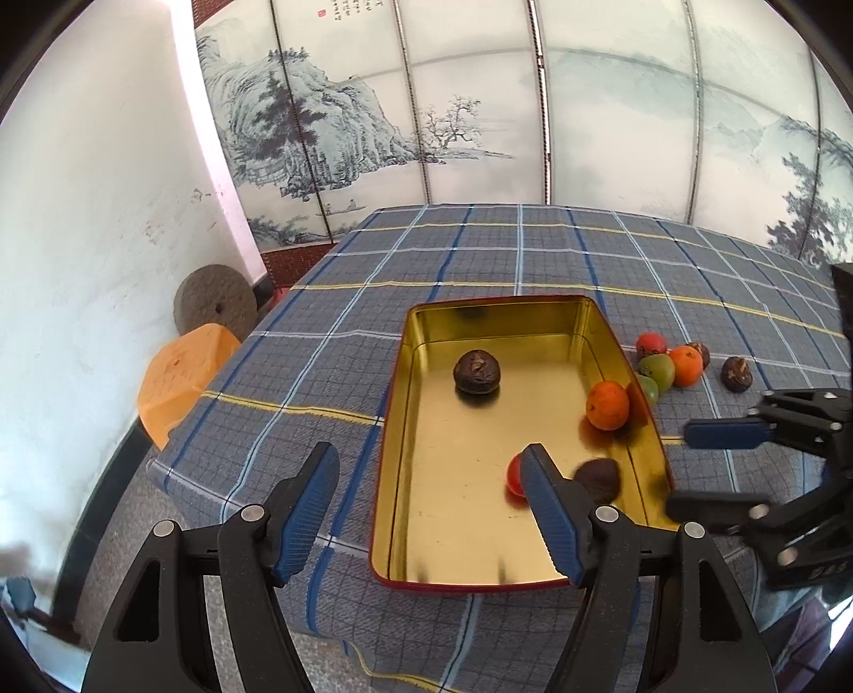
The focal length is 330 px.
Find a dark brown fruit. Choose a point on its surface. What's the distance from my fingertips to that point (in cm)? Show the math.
Where the fingertips would meet: pixel (427, 446), depth ≈ 13.1 cm
Dark brown fruit: pixel (475, 371), depth ≈ 26.4 cm
Ahead = object depth − fingertip depth = 26.4 − 13.1 = 13.3 cm
Right of the fingertips ≈ 3.9 cm
Down from the fingertips ≈ -2.6 cm
Total distance = √(ahead² + right² + down²) = √(13.3² + 3.9² + (-2.6)²) = 14.1 cm
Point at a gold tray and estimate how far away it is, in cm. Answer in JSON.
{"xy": [448, 523], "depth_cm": 20.0}
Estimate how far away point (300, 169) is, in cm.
117.9
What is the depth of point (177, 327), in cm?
119.4
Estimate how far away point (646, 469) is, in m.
0.175
